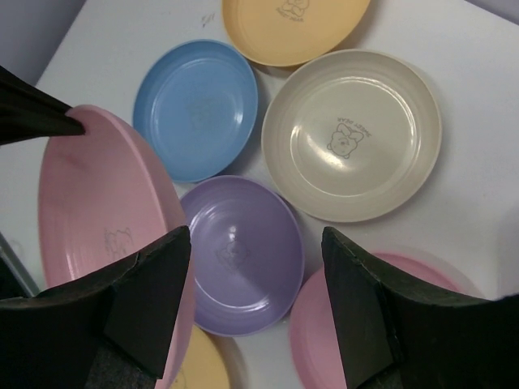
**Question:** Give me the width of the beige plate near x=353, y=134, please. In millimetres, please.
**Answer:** Somewhere near 199 millimetres.

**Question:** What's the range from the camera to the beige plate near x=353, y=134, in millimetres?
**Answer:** It's 378 millimetres away.

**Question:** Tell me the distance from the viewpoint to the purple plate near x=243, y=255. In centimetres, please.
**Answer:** Close to 41.2 centimetres.

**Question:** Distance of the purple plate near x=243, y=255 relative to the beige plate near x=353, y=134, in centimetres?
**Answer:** Approximately 20.3 centimetres.

